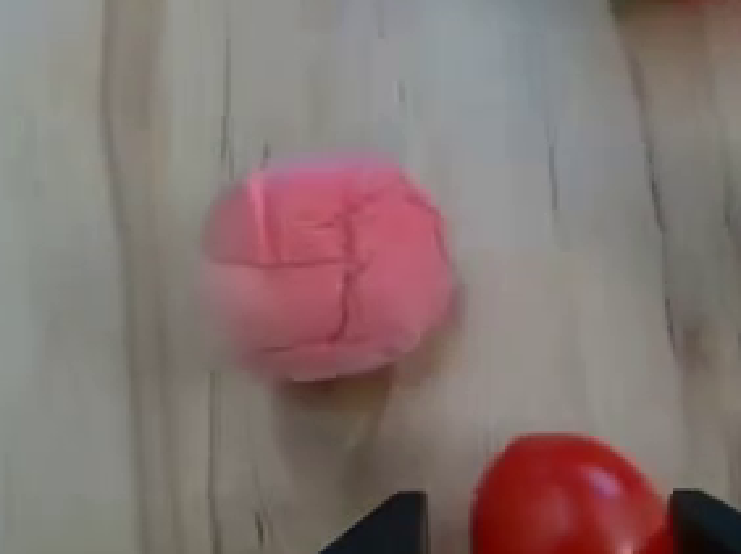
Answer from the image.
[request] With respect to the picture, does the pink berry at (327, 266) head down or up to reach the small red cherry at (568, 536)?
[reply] down
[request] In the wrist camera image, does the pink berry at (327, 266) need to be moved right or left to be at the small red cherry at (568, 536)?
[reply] right
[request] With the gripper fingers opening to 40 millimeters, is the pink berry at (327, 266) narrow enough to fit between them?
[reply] yes
